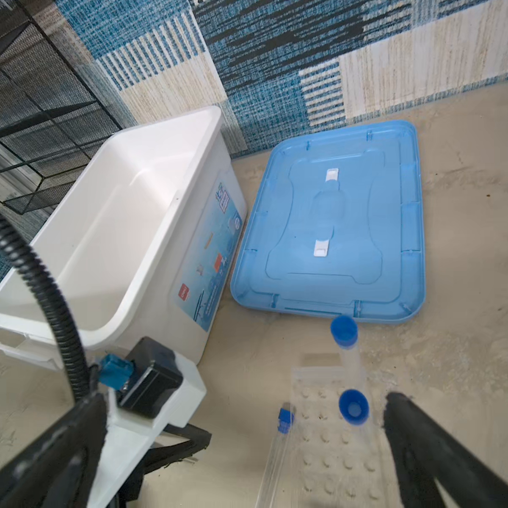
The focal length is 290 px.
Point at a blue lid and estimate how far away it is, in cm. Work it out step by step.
Location: (333, 242)
Edges: (248, 221), (422, 221)
Size in pixels = 422 − 248 = 174 px
Real size ≈ 25.0 cm
Distance from the camera = focal length × real size / size in pixels = 290 × 25.0 / 174 = 41.7 cm
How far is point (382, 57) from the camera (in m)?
0.481
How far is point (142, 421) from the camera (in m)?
0.164
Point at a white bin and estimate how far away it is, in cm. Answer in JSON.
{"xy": [136, 242], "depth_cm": 51.2}
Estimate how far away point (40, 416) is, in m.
0.442
